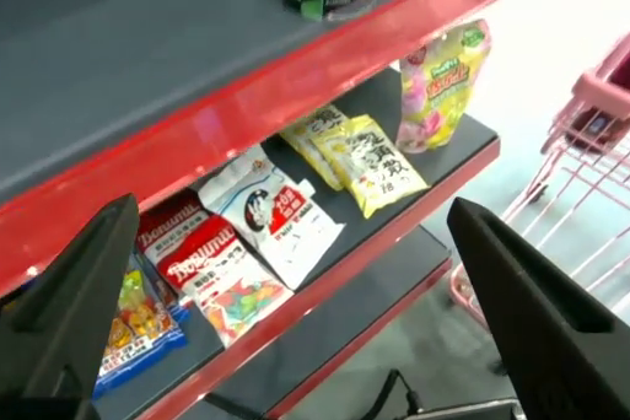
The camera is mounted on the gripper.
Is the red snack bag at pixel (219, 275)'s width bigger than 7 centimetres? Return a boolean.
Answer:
True
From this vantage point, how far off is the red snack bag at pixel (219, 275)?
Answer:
59.4 centimetres.
